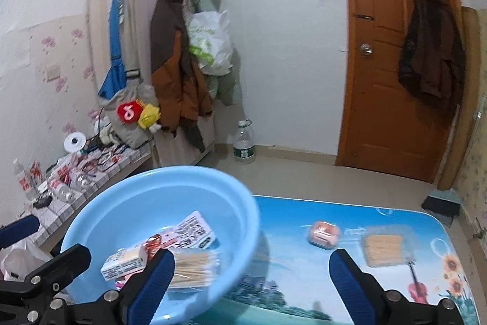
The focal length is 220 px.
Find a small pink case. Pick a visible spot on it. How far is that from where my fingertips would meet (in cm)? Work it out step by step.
Where the fingertips would meet: pixel (253, 250), depth ≈ 12.9 cm
Small pink case: pixel (324, 233), depth ≈ 28.3 cm
Forward = object depth − fingertip depth = 28.3 − 12.9 = 15.4 cm
Right of the fingertips ≈ 9.9 cm
Down from the fingertips ≈ 2.3 cm
Straight-line distance = √(forward² + right² + down²) = √(15.4² + 9.9² + 2.3²) = 18.5 cm
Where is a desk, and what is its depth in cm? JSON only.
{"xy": [286, 319], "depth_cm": 20.7}
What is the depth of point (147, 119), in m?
0.808
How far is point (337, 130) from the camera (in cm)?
136.8
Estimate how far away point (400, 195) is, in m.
1.185
